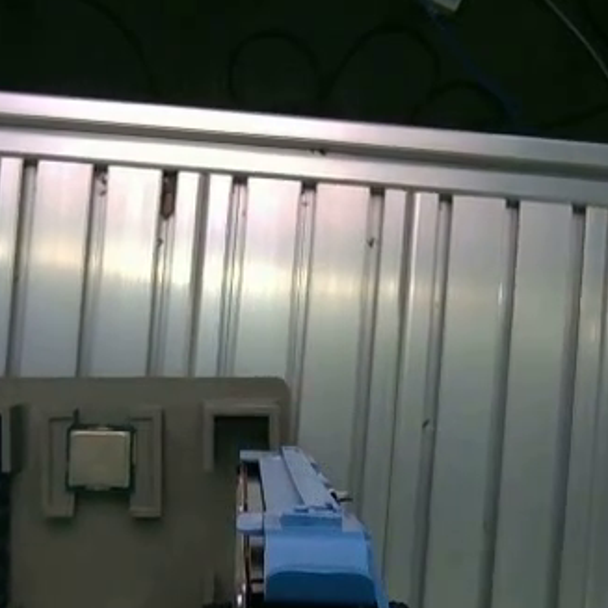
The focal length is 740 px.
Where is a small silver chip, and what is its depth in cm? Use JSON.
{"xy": [99, 452], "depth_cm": 39.6}
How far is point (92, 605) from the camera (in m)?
0.407
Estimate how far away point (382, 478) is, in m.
0.424
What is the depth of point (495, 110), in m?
1.284
